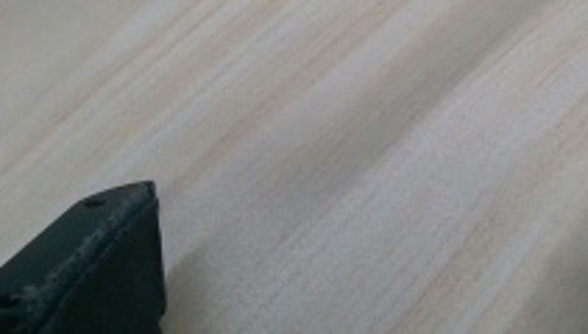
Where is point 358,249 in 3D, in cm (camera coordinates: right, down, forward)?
(1.2, 1.6, 11.4)

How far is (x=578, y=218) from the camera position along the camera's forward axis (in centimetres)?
11.2

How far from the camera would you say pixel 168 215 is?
12.2cm

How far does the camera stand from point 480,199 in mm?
116

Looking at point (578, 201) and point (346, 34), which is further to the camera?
point (346, 34)

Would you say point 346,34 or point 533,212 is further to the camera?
point 346,34

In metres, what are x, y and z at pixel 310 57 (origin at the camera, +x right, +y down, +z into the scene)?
(0.004, -0.025, 0.138)

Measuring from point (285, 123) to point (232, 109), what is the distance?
12 millimetres

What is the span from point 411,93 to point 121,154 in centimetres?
6.3

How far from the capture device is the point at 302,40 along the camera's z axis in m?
0.140

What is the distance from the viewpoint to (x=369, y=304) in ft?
0.356

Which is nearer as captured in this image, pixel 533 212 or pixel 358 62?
pixel 533 212

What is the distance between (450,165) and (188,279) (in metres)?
0.056

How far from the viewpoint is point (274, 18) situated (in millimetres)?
145

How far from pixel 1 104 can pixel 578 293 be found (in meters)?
0.127

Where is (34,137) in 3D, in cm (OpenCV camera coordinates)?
(-5.5, -0.6, 13.5)

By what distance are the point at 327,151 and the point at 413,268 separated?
30 millimetres

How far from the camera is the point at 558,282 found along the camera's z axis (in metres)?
0.106

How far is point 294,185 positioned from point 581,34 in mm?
75

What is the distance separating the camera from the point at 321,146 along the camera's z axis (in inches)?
4.96

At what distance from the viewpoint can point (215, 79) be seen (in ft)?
0.450
